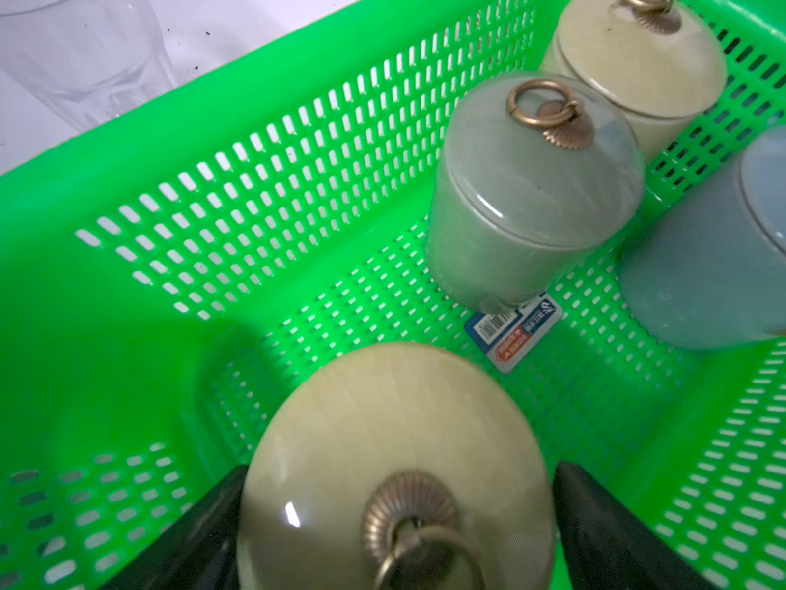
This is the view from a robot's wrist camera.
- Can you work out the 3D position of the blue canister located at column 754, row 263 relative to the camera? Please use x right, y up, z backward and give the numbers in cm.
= (14.1, 1.1, -13.3)
